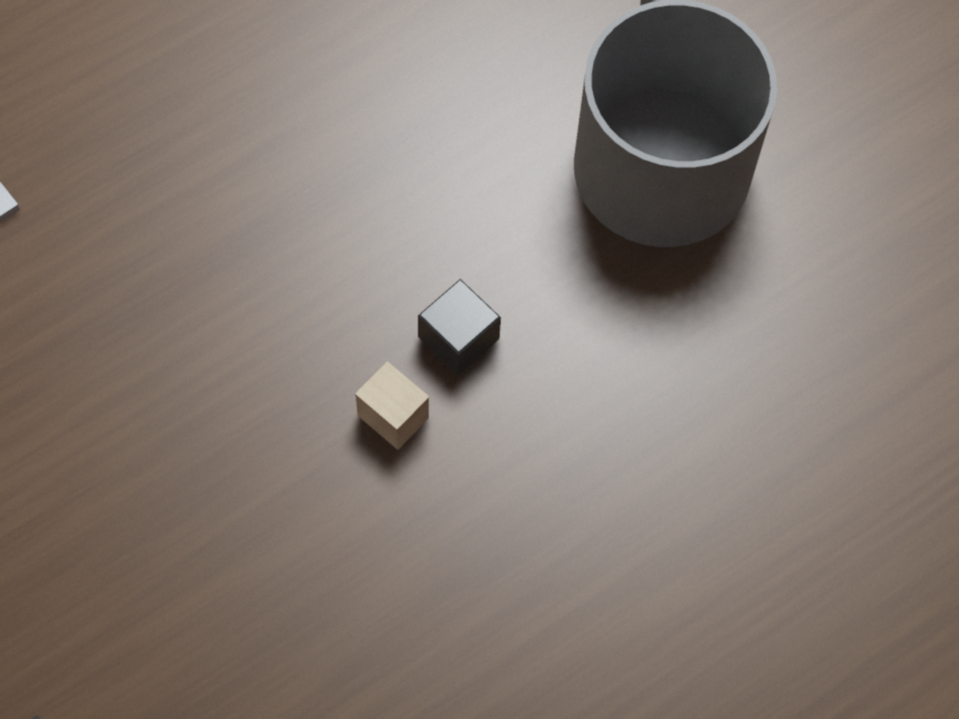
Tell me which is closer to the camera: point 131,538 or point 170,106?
point 131,538

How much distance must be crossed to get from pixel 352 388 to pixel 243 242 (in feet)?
0.307

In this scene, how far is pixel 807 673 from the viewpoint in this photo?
93.9cm

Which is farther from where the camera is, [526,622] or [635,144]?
[635,144]

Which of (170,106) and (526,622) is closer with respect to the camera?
(526,622)

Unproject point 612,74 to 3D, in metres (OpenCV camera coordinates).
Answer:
(0.064, -0.138, 1.015)

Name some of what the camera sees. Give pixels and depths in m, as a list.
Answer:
- block (392,405): 0.956 m

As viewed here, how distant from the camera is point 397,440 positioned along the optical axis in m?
0.965

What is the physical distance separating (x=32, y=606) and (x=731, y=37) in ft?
1.367

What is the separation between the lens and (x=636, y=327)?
1.003m

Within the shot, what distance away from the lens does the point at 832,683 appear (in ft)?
3.076

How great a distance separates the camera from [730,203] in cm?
100.1

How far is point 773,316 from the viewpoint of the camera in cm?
100.7

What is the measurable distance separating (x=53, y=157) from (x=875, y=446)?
42.3 cm

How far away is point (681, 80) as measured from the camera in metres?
1.038

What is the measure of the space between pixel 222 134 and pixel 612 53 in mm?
199

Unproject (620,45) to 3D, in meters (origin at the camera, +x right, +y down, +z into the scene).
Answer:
(0.067, -0.149, 0.994)

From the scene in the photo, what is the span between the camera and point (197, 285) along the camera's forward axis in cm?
100.7
